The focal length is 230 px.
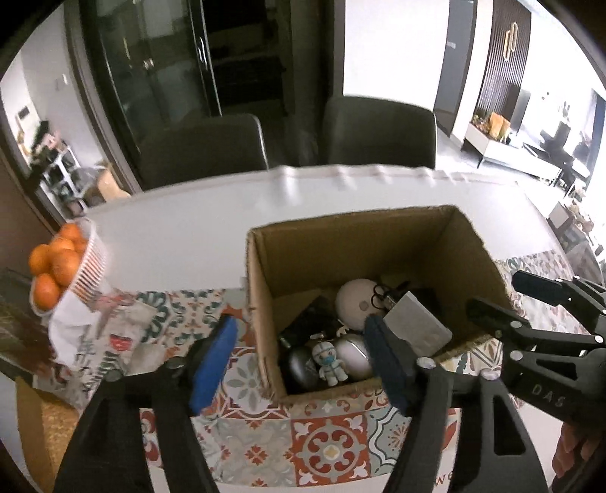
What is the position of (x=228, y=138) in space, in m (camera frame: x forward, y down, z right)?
(0.499, -0.290, -0.175)

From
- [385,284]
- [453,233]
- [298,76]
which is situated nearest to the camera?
[453,233]

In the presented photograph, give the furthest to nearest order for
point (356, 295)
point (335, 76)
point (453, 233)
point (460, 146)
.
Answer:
point (460, 146) > point (335, 76) > point (356, 295) > point (453, 233)

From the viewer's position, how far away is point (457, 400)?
0.06 metres

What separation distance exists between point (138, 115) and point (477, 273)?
176.9 cm

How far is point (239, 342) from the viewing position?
11.72 inches

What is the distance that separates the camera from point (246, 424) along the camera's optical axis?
0.23 m

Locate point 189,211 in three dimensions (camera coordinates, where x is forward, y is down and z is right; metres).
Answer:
(0.453, -0.100, -0.239)

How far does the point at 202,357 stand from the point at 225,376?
23.0 cm

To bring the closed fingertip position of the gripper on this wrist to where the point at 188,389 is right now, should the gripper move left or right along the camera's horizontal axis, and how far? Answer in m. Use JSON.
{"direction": "left", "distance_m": 0.039}

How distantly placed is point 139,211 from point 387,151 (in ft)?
2.38

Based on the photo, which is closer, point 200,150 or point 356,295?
point 356,295

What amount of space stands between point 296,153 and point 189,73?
0.95 metres

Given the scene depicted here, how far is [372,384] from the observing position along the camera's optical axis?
0.14 m

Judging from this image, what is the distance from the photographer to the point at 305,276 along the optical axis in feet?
0.95

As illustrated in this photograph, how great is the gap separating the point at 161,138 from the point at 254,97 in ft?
8.74

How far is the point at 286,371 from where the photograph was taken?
222 millimetres

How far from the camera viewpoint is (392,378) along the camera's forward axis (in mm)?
77

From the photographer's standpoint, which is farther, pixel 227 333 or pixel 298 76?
pixel 298 76

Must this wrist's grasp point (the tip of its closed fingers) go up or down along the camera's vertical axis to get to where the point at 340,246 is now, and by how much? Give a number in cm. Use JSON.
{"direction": "up", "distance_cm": 4.7}

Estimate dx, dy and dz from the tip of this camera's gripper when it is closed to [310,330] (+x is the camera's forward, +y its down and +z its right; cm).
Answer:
(13.3, 5.1, 1.2)

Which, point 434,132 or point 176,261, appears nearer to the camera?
point 176,261

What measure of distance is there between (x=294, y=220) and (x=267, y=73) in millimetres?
3027

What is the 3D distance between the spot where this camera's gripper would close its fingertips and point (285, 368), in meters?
0.12

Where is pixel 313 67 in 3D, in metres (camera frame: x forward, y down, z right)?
(1.039, -1.128, 0.077)

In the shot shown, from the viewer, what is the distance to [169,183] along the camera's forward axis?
21.52 inches

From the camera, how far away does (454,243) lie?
9.30 inches
